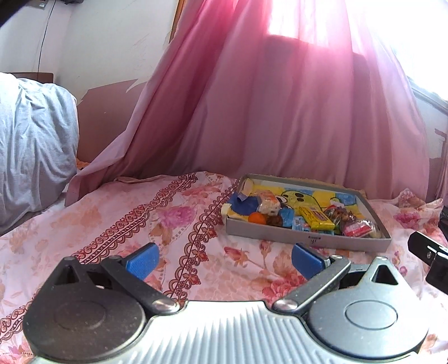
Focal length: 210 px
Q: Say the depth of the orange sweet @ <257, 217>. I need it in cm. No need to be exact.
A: The depth is 40 centimetres.
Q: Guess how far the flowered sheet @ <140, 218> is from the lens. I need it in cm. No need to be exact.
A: Maybe 46 centimetres.
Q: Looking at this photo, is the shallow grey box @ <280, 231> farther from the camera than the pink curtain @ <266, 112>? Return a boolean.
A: False
